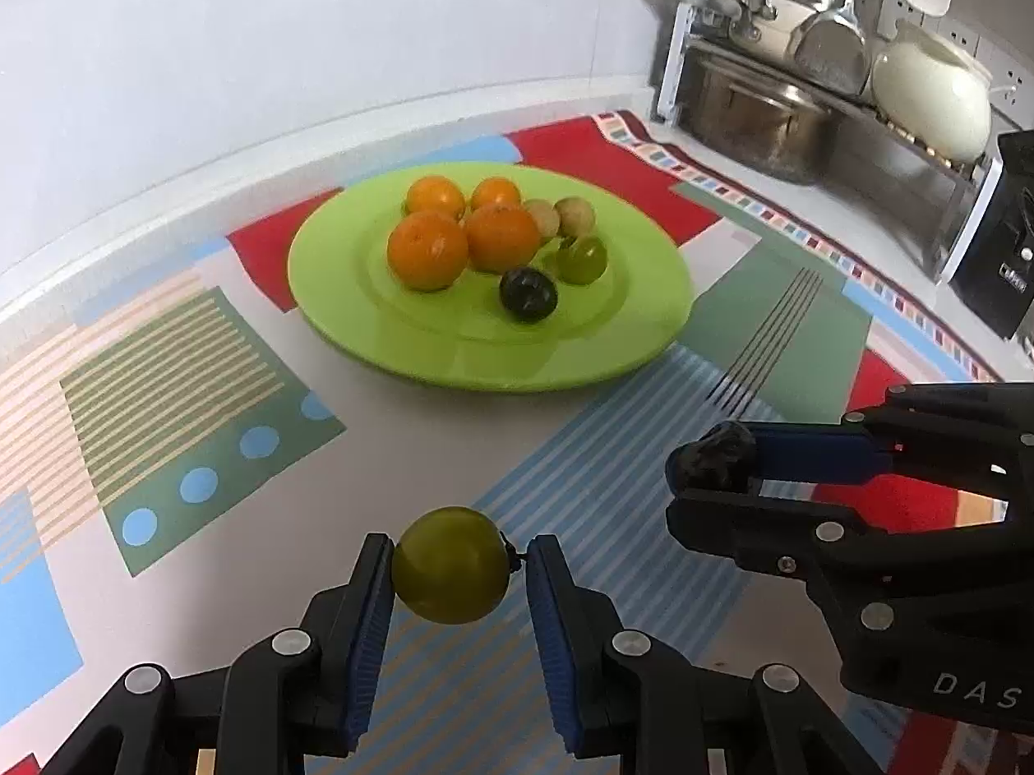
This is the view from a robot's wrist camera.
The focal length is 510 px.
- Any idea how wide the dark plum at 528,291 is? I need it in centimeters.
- about 2.6 centimeters
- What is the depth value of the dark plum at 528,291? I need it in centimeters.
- about 22.3 centimeters
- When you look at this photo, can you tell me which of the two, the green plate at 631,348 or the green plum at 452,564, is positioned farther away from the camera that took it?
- the green plate
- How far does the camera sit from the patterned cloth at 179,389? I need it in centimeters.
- about 20.9 centimeters
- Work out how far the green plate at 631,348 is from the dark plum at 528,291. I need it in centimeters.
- about 5.3 centimeters
